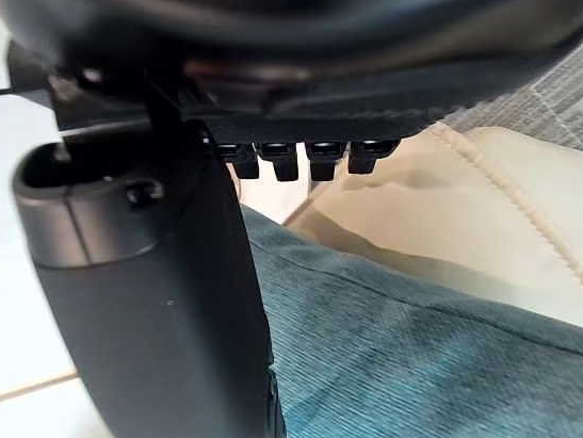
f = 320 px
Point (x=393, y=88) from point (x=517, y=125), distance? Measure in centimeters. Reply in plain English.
About 69.8 centimeters.

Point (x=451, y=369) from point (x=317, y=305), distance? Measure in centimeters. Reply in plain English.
About 6.7 centimeters.

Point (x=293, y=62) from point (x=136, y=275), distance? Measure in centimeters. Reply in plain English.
About 4.0 centimeters.

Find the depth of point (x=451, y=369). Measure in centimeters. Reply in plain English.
Estimated at 12.9 centimeters.

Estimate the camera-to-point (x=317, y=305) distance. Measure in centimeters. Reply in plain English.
17.1 centimeters from the camera.

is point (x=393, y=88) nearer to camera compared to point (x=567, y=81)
yes

